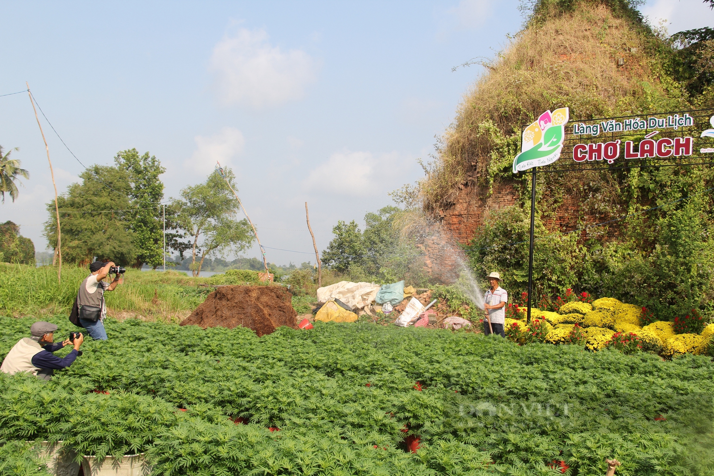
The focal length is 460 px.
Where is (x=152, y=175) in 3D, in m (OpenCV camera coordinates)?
(-19.20, -5.84, 43.00)

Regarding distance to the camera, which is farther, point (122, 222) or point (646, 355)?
point (122, 222)

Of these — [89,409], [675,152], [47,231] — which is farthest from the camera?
[47,231]

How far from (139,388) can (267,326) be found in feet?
17.4

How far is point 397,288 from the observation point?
14000mm

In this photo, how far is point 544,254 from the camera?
1279 cm

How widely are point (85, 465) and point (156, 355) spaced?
7.52 feet

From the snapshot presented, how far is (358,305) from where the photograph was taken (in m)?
14.0

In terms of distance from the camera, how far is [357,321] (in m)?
12.4

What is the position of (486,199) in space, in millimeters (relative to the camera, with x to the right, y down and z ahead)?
(4239, -1272, 15062)

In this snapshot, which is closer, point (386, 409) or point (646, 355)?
point (386, 409)

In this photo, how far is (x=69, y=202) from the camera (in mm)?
38438

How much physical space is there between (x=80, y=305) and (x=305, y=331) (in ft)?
12.7

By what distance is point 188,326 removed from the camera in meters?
9.09

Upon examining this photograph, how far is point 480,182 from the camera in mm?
15250

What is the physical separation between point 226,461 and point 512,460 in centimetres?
228

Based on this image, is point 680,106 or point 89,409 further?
point 680,106

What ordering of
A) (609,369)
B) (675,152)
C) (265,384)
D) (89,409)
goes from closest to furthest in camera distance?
(89,409), (265,384), (609,369), (675,152)

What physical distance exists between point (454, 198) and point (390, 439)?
12445 mm

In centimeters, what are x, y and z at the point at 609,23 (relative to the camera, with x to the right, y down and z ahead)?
(941, -801, 1708)

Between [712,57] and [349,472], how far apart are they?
59.0ft

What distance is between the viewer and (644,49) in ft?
53.5

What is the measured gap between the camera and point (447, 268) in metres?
15.2
